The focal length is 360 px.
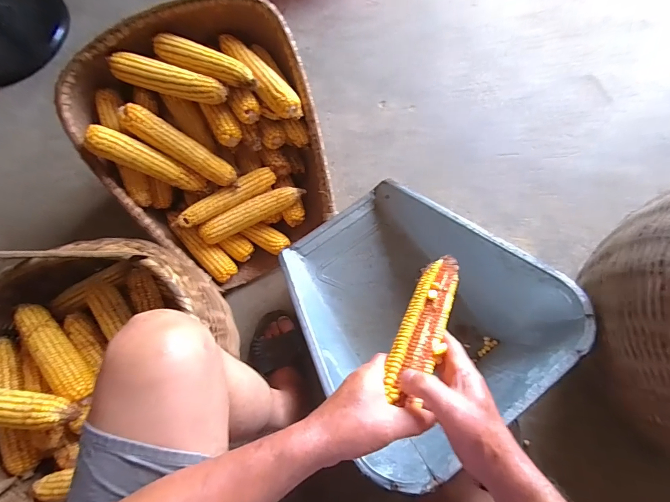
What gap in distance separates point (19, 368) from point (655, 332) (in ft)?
3.044

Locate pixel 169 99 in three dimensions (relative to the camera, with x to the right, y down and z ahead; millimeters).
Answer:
(-325, -296, 700)

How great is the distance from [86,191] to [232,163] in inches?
16.69

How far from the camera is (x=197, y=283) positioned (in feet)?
1.830

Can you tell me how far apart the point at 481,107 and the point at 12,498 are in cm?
118.9

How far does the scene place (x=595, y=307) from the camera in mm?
544

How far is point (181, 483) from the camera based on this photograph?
0.947 ft

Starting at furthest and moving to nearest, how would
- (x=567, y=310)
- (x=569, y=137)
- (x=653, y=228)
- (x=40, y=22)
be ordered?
1. (x=40, y=22)
2. (x=569, y=137)
3. (x=567, y=310)
4. (x=653, y=228)

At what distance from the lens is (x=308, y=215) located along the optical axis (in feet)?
2.624

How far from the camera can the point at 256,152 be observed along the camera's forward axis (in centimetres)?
76.7

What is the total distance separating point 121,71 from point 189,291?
1.411 feet

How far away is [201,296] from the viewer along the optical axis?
0.547m

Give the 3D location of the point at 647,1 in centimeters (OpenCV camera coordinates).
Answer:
(91.8, -73.2, 104.9)

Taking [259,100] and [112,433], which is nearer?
[112,433]

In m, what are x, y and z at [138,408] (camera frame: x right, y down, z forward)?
(-0.170, 0.136, 0.309)

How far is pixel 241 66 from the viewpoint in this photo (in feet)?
2.133

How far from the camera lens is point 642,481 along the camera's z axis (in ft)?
2.043

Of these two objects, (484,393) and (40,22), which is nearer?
(484,393)

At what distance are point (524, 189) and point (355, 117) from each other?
45.4 centimetres

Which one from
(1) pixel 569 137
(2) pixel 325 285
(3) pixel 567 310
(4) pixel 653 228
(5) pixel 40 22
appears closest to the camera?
(4) pixel 653 228

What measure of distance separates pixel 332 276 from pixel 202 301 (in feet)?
0.932

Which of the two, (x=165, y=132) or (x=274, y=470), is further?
(x=165, y=132)

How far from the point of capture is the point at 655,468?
0.612 m
